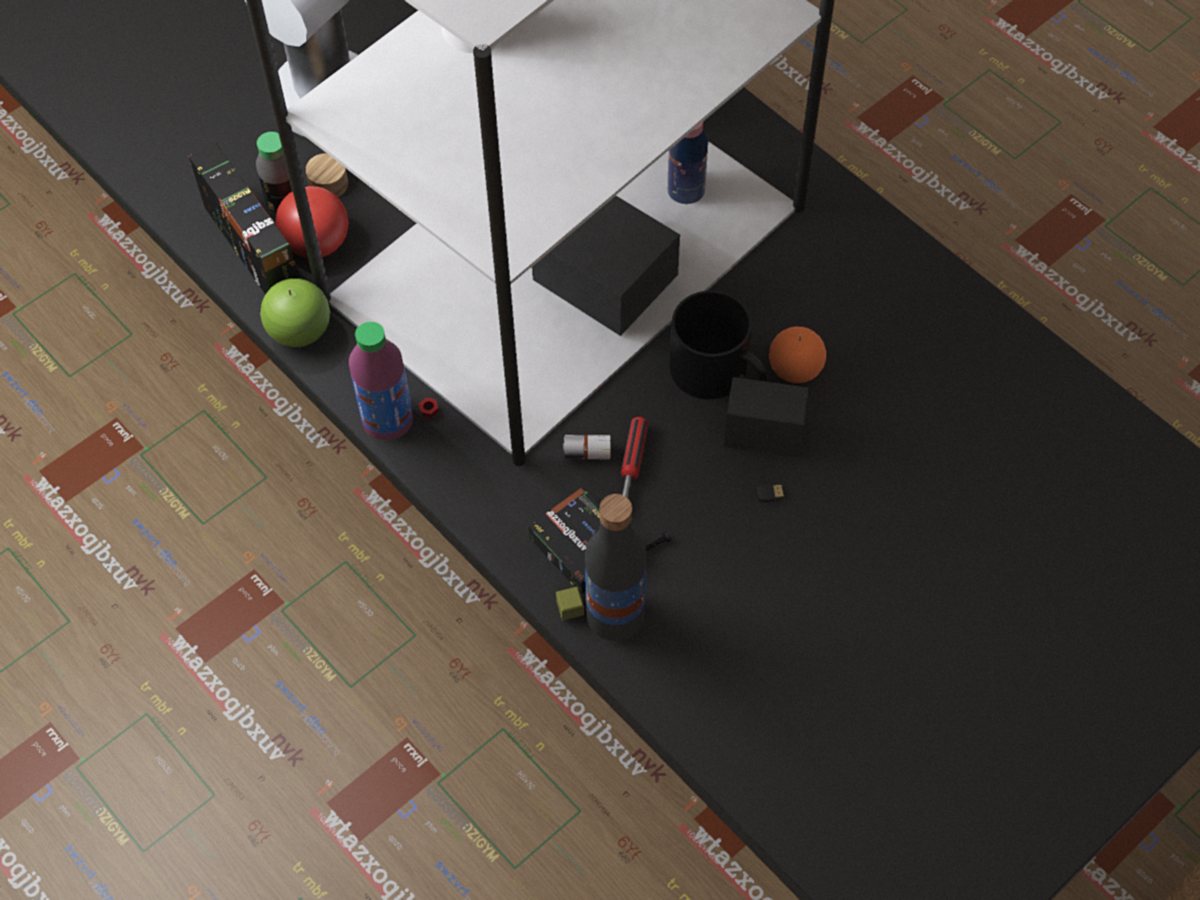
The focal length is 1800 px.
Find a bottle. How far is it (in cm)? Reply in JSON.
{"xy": [615, 573], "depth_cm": 173.9}
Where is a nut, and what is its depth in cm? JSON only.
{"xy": [429, 412], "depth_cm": 199.6}
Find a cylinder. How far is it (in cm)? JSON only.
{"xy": [327, 174], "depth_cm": 214.5}
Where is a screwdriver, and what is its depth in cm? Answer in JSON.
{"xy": [634, 452], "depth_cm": 195.7}
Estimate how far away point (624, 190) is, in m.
2.16
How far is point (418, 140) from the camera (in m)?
1.79
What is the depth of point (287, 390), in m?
2.85
